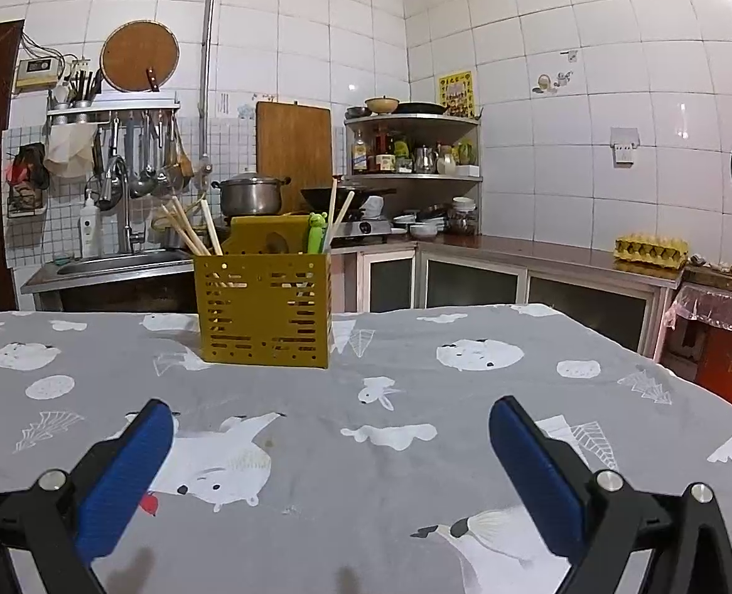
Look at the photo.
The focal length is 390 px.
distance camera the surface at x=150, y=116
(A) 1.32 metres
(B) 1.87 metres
(A) 1.32 metres

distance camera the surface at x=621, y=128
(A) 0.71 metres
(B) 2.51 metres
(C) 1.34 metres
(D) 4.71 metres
(C) 1.34 metres

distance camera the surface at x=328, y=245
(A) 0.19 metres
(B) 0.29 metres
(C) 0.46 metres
(C) 0.46 metres

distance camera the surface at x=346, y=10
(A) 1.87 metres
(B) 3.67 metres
(A) 1.87 metres

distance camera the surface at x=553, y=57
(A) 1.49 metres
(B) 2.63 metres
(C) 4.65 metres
(A) 1.49 metres

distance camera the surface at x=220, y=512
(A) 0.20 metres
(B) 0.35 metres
(A) 0.20 metres

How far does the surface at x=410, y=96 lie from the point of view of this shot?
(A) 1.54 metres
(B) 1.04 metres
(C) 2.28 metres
(C) 2.28 metres

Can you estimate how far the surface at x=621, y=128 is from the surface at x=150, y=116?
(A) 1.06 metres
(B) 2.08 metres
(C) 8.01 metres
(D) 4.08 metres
(B) 2.08 metres

